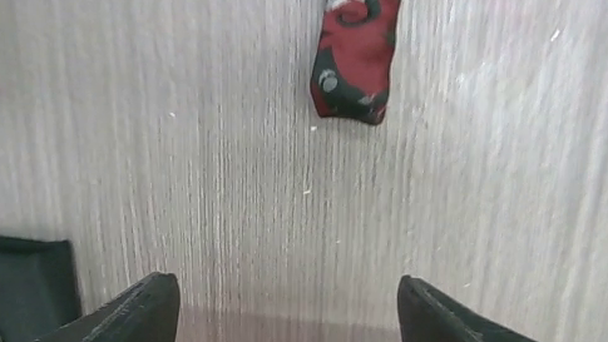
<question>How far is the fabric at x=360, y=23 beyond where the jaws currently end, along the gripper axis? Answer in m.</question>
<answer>0.127 metres forward.</answer>
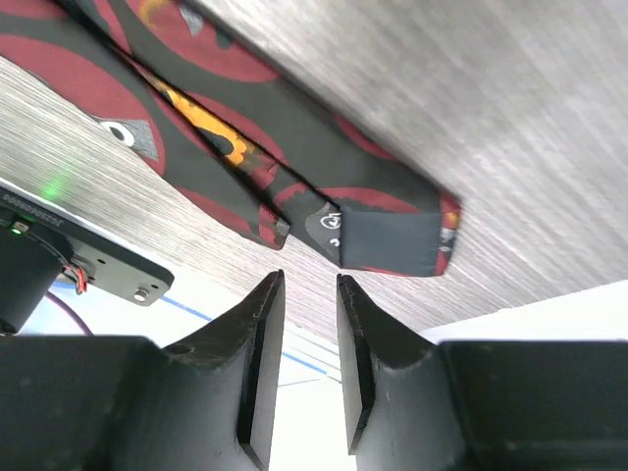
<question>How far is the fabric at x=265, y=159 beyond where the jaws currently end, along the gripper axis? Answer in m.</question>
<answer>0.049 metres forward.</answer>
